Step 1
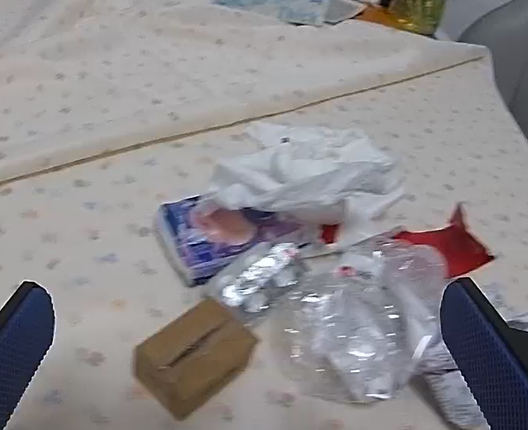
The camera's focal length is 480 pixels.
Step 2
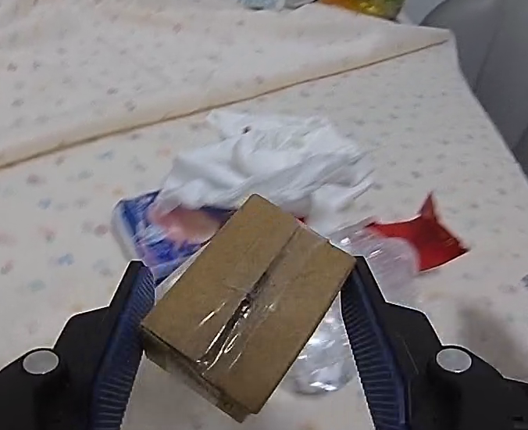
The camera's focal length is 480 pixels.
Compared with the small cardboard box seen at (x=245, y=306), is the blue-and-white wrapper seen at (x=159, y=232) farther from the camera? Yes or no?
Yes.

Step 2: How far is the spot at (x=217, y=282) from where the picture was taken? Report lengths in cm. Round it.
11 cm.

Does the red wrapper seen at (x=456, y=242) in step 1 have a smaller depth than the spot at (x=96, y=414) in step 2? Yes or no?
No.

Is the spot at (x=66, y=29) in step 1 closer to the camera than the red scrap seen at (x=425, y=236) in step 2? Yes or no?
No.

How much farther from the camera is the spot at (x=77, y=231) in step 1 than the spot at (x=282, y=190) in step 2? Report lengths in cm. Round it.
4 cm.

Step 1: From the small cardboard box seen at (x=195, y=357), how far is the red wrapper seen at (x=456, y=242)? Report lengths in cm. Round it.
18 cm.

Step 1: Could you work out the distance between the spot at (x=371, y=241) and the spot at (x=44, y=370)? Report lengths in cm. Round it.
18 cm.

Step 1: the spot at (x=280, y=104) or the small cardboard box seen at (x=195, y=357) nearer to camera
The small cardboard box seen at (x=195, y=357).

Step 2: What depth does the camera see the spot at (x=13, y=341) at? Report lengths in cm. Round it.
19 cm.

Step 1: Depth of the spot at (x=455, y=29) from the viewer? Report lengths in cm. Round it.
111 cm.

